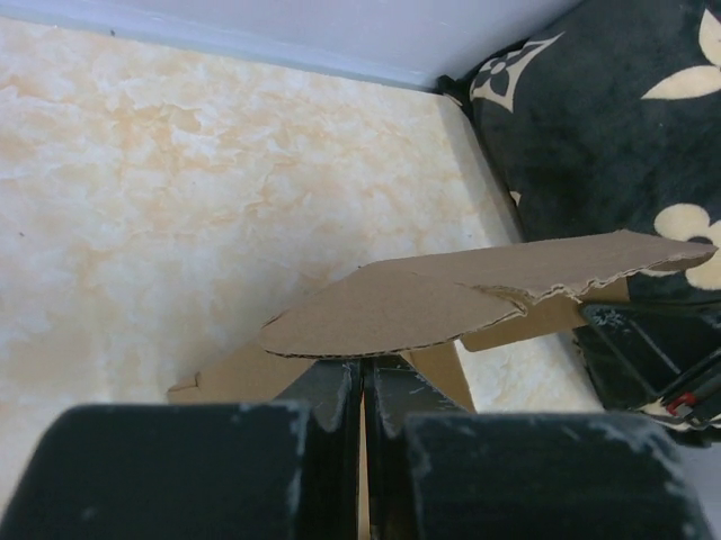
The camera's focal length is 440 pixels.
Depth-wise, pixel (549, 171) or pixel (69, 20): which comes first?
Pixel (69, 20)
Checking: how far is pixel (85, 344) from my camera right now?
Approx. 32.2 centimeters
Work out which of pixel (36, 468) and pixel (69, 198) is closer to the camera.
Pixel (36, 468)
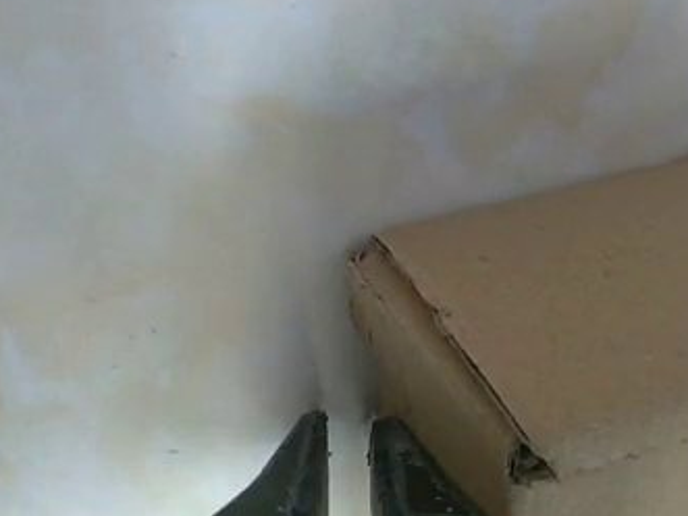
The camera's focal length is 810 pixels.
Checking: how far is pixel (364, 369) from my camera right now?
Approx. 14.6 centimeters
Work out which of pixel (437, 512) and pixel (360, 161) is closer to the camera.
Pixel (437, 512)
